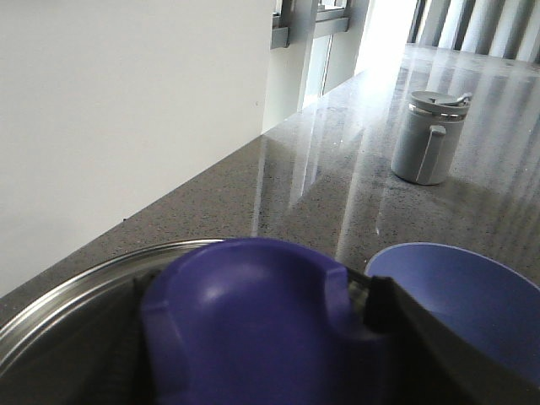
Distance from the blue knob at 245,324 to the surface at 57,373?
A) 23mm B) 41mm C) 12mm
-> B
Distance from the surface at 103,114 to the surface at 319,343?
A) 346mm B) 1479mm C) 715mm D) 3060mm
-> A
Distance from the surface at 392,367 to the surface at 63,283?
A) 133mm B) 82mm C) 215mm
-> A
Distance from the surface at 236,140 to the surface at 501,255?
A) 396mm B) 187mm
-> A
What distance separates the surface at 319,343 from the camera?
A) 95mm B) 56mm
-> A
